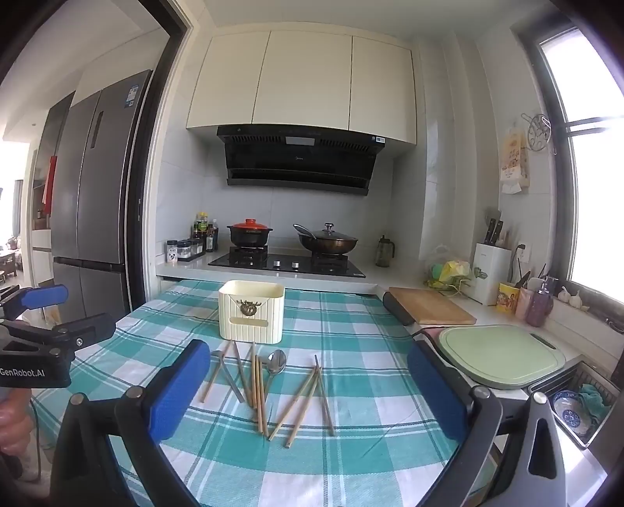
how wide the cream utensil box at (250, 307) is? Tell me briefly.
It measures about 0.159 metres.
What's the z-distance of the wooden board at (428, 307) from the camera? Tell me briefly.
Somewhere near 0.689 metres.
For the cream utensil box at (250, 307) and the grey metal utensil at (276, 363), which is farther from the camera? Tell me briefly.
I'd go with the cream utensil box.
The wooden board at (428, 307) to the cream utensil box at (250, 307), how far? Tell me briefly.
Around 0.538 metres, point to point.
